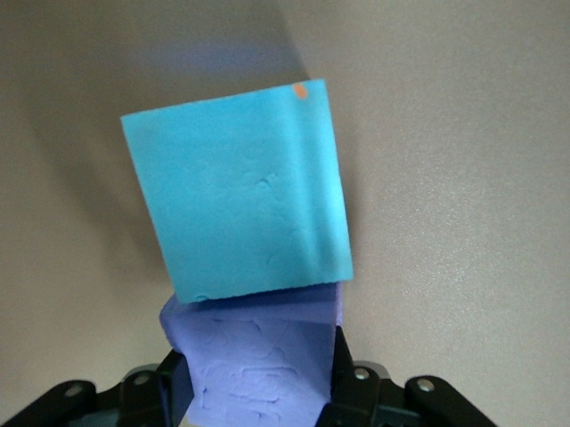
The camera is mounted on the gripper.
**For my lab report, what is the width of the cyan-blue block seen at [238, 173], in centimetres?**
Around 5.7 cm.

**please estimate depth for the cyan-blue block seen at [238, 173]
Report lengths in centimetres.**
Around 9.9 cm.

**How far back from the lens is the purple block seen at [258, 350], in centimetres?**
Around 12.3 cm.

